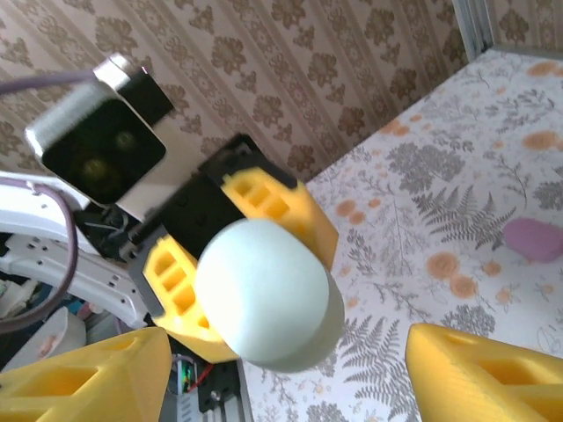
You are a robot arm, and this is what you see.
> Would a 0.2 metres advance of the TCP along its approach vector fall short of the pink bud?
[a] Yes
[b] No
[a]
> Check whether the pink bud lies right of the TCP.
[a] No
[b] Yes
[b]
